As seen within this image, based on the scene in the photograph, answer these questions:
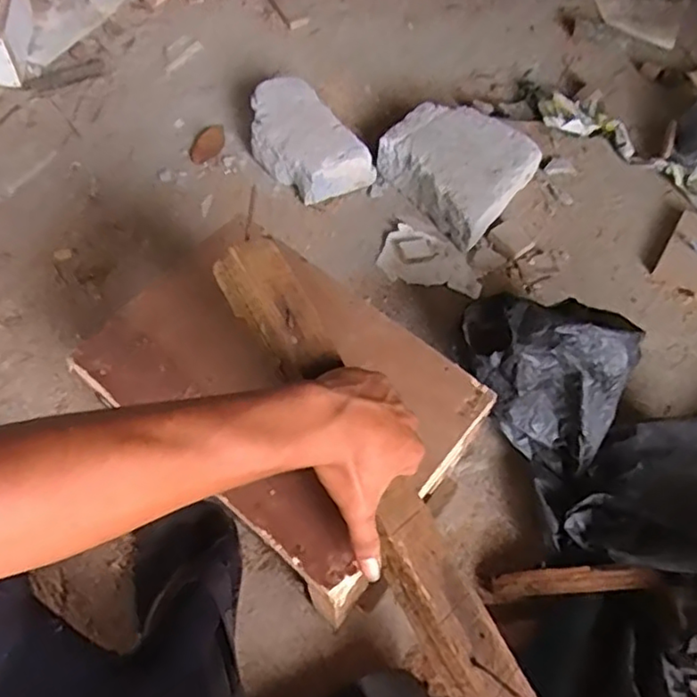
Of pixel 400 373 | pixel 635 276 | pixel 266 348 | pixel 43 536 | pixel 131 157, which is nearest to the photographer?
pixel 43 536

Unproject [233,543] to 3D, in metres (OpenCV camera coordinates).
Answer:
(-0.117, 0.198, 0.656)

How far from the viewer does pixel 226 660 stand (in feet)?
2.04

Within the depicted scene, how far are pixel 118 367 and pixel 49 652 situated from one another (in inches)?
9.44

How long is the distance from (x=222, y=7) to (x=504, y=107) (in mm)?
560

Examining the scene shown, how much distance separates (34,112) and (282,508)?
0.83 metres

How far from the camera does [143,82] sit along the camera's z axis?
1090 mm

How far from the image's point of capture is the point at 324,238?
0.92 m

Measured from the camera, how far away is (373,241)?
3.002ft

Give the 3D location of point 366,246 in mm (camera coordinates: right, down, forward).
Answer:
(26, -144, 911)

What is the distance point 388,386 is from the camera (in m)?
0.47

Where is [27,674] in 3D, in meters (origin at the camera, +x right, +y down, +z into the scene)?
(-0.257, 0.260, 0.515)

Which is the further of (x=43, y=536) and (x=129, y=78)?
(x=129, y=78)

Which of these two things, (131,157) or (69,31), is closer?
(131,157)

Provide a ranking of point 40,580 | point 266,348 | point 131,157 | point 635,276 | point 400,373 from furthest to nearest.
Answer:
point 131,157 → point 635,276 → point 40,580 → point 400,373 → point 266,348

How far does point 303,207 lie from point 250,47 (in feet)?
1.22

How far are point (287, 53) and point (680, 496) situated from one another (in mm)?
908

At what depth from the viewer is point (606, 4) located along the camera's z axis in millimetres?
1188

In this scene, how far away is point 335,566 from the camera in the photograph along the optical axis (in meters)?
0.49

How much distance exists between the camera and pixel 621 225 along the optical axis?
94.7 cm

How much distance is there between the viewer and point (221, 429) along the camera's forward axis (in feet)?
1.20

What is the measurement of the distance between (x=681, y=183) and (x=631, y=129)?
14.3 centimetres

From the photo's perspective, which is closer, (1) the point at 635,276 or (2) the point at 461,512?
(2) the point at 461,512
